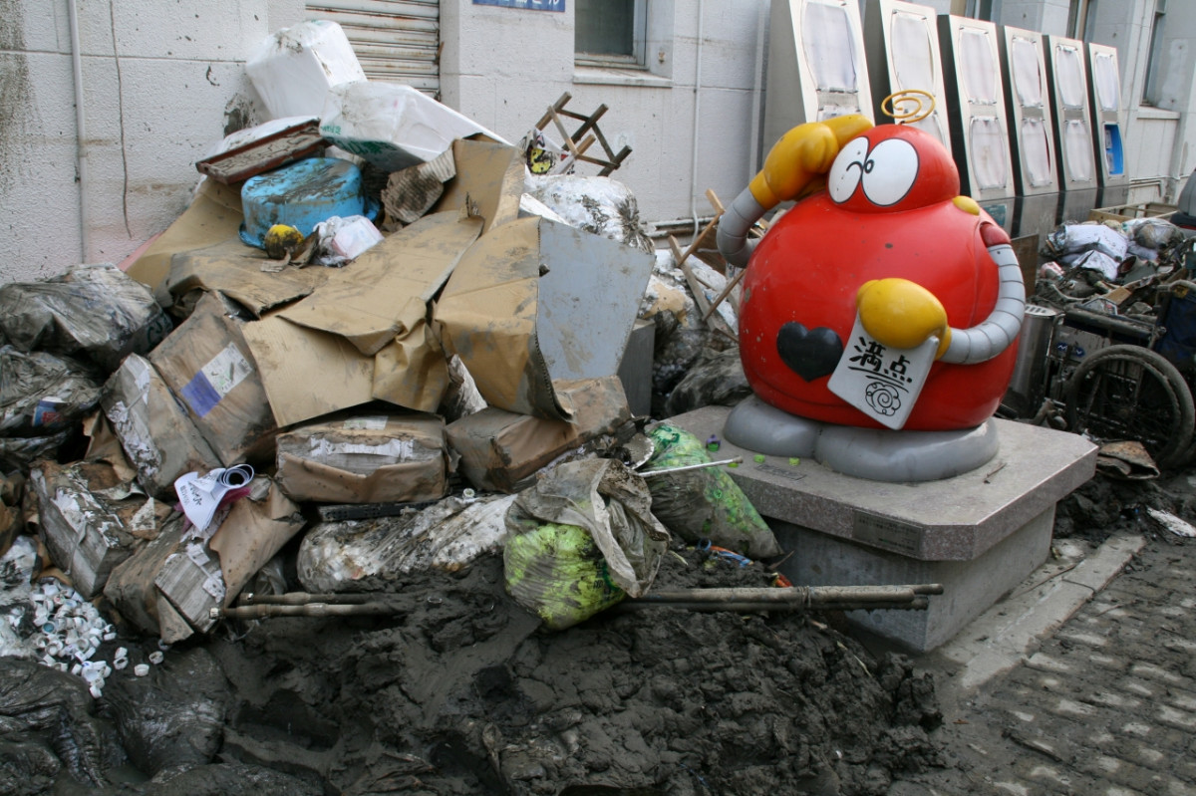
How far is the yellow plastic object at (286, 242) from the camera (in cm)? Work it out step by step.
Edges: (263, 241), (304, 241)
Real size ≈ 18.8 cm
Size in pixels = 304 − 263 = 41 px
Focal length ≈ 910 px
Distance = focal length × real size ÷ size in pixels = 910 × 18.8 ÷ 41 = 417.3 cm
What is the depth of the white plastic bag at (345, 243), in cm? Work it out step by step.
Edges: (318, 237), (384, 237)
Real size ≈ 30.6 cm
Size in pixels = 384 − 318 = 66 px
Distance = focal length × real size ÷ size in pixels = 910 × 30.6 ÷ 66 = 421.9 cm
